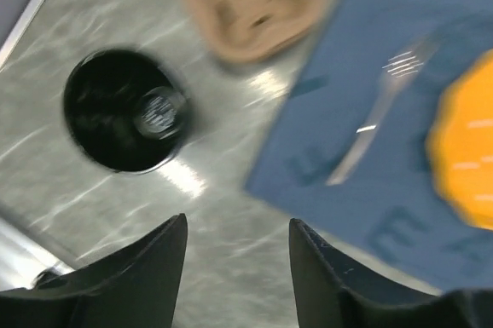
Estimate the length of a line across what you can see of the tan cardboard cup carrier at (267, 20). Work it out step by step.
Physical span ≈ 9.6 cm
Endpoints: (195, 20), (317, 20)
Span in pixels = 317 - 195 = 122 px
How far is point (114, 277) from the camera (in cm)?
8.0
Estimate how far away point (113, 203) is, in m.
0.361
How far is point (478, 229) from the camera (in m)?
0.363
